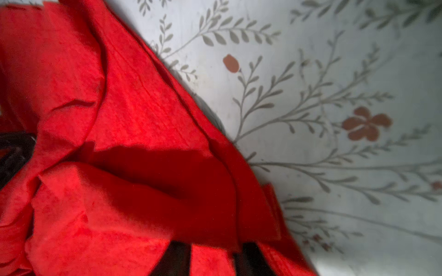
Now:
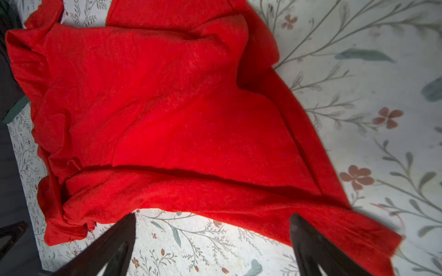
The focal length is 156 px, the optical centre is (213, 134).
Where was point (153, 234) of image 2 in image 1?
out of view
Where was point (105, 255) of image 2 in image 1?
on the gripper
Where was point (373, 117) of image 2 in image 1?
out of view
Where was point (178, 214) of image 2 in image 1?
out of view
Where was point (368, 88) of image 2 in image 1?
out of view
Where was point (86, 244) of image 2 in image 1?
out of view
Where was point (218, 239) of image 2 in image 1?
out of view
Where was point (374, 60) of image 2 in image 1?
out of view
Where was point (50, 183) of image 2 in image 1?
out of view
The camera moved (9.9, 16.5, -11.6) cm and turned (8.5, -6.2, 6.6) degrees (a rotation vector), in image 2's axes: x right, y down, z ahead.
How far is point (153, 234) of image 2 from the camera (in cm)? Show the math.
In image 1: out of view, so can't triangulate
Estimated depth ≈ 24.4 cm
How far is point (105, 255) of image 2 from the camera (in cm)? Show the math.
In image 1: it moves with the camera, so can't triangulate
Estimated depth ≈ 6.9 cm
